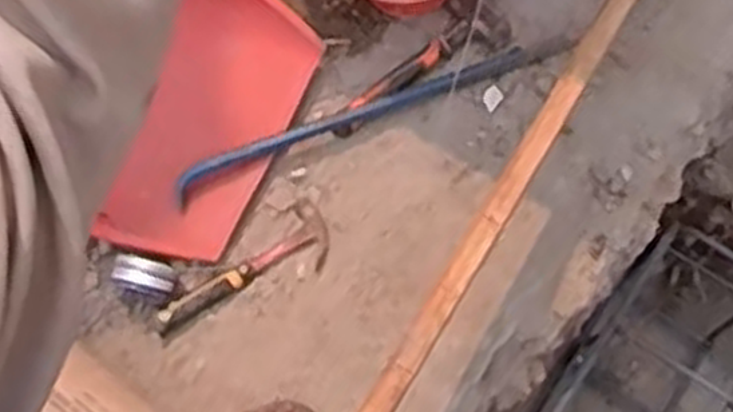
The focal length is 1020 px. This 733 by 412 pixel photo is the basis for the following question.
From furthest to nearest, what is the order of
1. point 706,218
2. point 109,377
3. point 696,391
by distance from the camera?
1. point 696,391
2. point 706,218
3. point 109,377

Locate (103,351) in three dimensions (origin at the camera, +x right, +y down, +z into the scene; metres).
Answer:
(-0.377, 0.208, 1.486)

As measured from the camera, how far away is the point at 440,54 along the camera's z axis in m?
1.587

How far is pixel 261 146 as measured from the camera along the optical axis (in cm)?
152.7

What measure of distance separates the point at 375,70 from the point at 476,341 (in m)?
0.455

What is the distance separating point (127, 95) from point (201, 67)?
1.198m

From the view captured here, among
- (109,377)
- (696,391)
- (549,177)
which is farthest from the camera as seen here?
(696,391)

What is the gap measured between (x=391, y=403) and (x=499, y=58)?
62.3 cm

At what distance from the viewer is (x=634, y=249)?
1.576 meters

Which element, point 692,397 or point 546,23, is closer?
point 546,23

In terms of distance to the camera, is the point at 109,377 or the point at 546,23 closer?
the point at 109,377

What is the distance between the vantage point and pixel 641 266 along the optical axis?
182.7 cm

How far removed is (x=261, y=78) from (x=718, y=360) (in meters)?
1.266

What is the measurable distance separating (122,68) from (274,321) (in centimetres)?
113.8

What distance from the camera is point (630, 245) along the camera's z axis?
5.145 feet

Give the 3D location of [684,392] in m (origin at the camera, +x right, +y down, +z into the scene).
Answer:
(0.706, 0.415, 2.246)

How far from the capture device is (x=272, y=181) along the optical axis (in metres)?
1.546

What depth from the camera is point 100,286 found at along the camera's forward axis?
149.9cm

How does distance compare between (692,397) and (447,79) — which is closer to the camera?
(447,79)

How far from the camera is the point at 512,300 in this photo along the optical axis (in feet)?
4.899

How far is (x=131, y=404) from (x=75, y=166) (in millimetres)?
1017

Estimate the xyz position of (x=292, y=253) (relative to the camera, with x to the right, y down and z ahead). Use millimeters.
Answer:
(-110, 70, 1521)

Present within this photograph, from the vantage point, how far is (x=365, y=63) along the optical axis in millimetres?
1611
